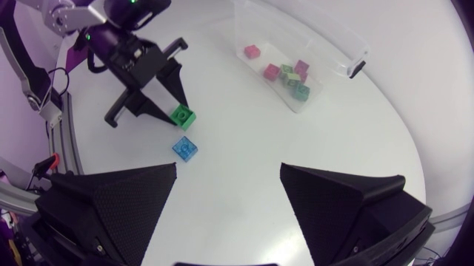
need width of the green brick
Give it in millimeters. Digits only.
38

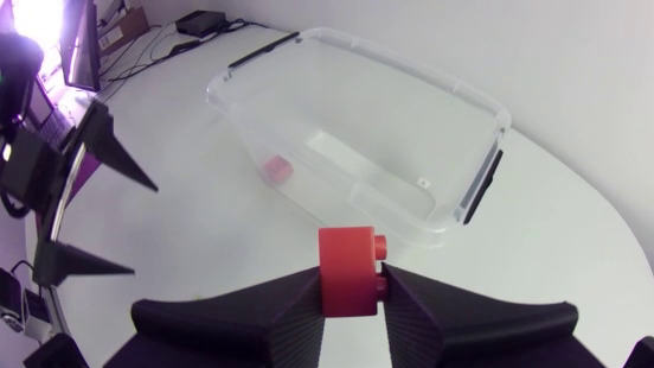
need width of the red brick
Give it in millimeters. Digits only.
21

